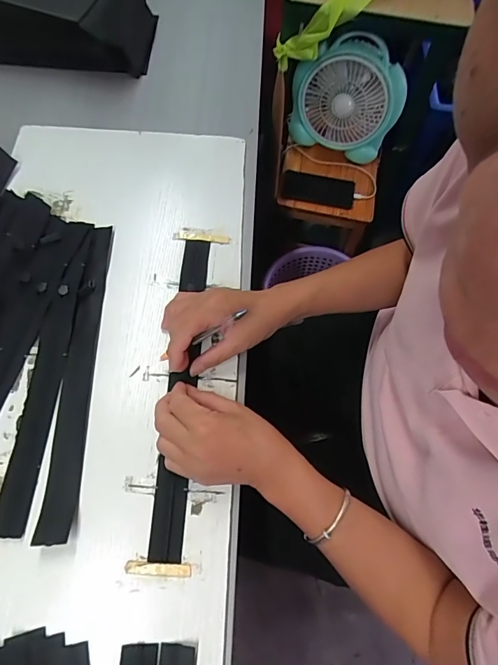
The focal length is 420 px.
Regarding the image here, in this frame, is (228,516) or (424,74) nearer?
(228,516)

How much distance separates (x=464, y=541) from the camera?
288mm

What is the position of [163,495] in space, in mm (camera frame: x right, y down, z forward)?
(-83, 159, 404)

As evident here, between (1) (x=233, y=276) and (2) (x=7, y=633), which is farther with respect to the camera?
(1) (x=233, y=276)

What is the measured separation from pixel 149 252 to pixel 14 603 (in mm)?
373

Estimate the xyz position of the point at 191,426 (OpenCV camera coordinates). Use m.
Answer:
(-0.052, 0.085, 0.377)

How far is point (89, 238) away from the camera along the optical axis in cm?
51.0

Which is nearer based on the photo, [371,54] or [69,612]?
[69,612]

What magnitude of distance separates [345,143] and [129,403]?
0.83 metres

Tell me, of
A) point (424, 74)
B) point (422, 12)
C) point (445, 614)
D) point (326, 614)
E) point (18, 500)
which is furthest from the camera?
point (326, 614)

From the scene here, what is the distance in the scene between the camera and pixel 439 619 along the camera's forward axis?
34.7 cm

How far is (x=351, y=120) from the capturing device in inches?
36.55

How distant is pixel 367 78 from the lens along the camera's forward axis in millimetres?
869

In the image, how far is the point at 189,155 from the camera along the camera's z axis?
592mm

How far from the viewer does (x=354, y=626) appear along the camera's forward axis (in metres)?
0.96

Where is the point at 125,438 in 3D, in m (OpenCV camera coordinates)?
(-0.125, 0.108, 0.423)

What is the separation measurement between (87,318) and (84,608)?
10.97 inches

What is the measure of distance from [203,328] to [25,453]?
214 millimetres

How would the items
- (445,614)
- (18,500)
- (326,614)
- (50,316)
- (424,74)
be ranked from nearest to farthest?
(445,614) → (18,500) → (50,316) → (424,74) → (326,614)

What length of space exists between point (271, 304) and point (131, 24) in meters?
0.55

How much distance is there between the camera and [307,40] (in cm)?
77.5

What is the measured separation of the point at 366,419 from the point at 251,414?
175 millimetres

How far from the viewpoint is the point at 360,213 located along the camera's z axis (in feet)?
3.11
